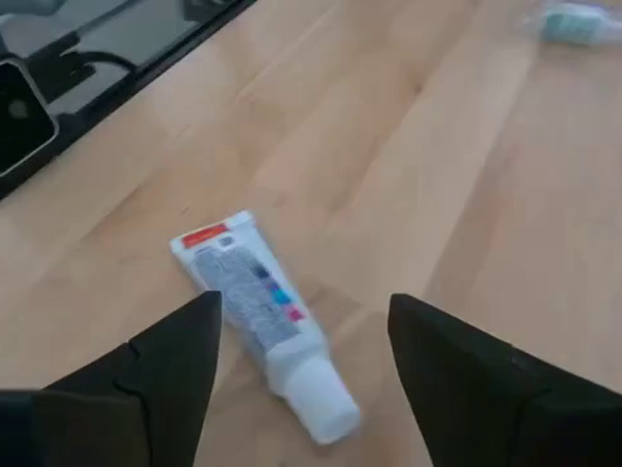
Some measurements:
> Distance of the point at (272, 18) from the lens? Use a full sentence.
The depth of the point at (272, 18) is 29.2 cm.
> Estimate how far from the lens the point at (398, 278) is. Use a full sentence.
Relative to the camera, the point at (398, 278) sits at a depth of 16.3 cm.
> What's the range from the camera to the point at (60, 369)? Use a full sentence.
Judging by eye, the point at (60, 369) is 14.0 cm from the camera.
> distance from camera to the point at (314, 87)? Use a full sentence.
The camera is separated from the point at (314, 87) by 24.1 cm.
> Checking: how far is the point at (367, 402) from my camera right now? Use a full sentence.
The depth of the point at (367, 402) is 13.5 cm.
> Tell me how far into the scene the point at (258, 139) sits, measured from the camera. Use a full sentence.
Seen from the camera, the point at (258, 139) lies at a depth of 21.4 cm.
